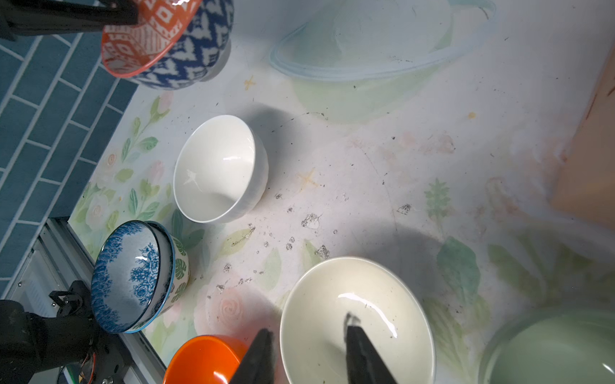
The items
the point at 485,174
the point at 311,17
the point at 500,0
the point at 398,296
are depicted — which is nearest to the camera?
the point at 398,296

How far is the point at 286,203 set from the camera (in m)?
0.300

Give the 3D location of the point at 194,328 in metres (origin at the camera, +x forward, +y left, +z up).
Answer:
(0.304, 0.146, -0.164)

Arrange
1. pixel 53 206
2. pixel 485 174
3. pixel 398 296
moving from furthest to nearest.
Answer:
pixel 53 206 → pixel 485 174 → pixel 398 296

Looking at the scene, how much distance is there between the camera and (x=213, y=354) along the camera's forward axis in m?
0.251

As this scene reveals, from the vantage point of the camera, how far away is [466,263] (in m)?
0.216

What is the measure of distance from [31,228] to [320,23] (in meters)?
0.683

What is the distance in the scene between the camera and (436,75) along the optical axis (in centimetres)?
26.8

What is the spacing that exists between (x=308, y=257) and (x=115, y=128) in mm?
564

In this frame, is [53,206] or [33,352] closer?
[33,352]

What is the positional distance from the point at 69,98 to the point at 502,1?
710mm

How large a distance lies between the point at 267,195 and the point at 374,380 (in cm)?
26.1

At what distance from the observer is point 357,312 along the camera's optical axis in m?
0.238

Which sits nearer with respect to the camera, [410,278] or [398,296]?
[398,296]

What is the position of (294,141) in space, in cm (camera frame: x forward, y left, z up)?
(31.7, 1.7, 6.1)

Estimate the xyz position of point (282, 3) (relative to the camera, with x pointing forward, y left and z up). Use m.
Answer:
(0.392, 0.040, 0.280)

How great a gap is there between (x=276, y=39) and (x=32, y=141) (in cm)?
50.4

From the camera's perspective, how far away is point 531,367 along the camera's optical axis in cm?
18.3

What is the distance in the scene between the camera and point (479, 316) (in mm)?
203

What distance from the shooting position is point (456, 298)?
0.213 metres

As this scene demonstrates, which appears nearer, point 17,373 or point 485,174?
point 485,174

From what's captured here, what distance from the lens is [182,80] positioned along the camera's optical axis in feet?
0.639

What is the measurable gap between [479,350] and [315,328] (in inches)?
5.35
